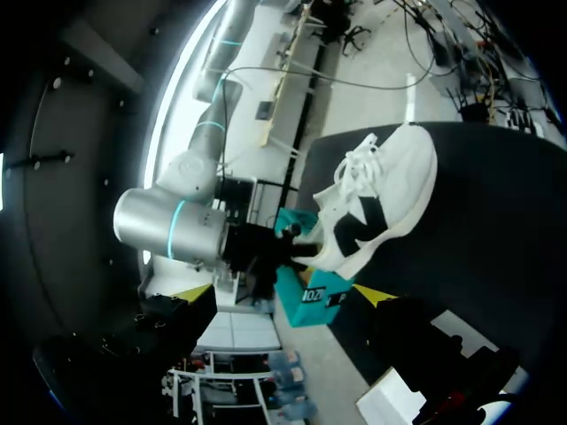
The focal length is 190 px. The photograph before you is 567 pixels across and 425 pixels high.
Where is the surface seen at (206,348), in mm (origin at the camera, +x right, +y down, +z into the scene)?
(-1203, 2023, 2192)

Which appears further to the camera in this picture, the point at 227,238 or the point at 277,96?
the point at 277,96

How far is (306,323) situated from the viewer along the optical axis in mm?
535

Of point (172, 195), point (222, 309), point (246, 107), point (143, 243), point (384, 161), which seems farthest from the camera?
point (222, 309)

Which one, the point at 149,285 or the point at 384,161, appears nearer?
the point at 384,161

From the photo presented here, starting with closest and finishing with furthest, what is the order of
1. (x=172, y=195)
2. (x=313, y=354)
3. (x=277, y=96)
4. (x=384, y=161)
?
(x=384, y=161) < (x=172, y=195) < (x=313, y=354) < (x=277, y=96)

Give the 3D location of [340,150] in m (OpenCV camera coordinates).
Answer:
(0.226, -0.274, 0.697)

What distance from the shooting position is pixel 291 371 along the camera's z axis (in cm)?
180.7

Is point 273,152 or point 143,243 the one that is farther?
point 273,152

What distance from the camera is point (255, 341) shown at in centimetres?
256.9

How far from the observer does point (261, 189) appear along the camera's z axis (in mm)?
3259

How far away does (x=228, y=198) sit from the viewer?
2761 millimetres

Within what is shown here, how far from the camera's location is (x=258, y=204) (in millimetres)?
3332

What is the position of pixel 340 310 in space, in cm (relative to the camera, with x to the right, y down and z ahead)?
(18.6, 30.9, 55.0)

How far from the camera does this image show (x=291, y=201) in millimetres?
3286

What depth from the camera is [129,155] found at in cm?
214.8

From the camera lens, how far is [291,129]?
3169 mm

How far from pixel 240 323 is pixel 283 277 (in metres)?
2.733

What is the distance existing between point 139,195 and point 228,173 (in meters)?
2.967

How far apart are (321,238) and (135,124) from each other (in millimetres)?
3365

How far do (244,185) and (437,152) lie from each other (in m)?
2.664

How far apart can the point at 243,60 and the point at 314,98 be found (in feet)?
5.011
